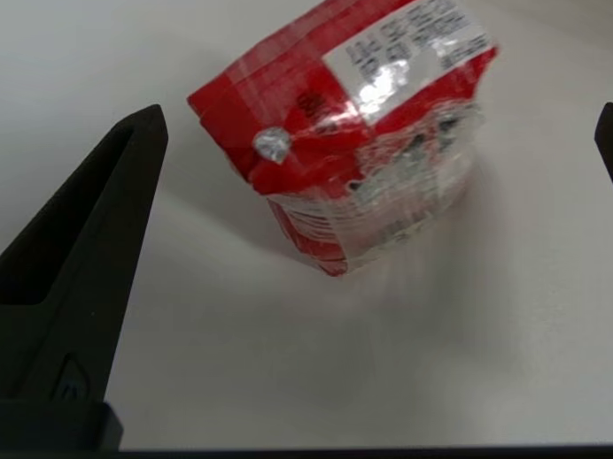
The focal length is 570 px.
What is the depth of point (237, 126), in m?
0.096
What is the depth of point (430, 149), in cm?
10.7
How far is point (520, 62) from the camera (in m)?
0.181
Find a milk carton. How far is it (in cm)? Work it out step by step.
Pixel: (351, 114)
Endpoints: (260, 195), (480, 26)
Apparent span = √((480 - 260)² + (195 - 26)²) = 277 px
Actual span ≈ 4.6 cm
Distance from the camera = focal length · actual span / apparent span = 570 · 4.6 / 277 = 9.5 cm
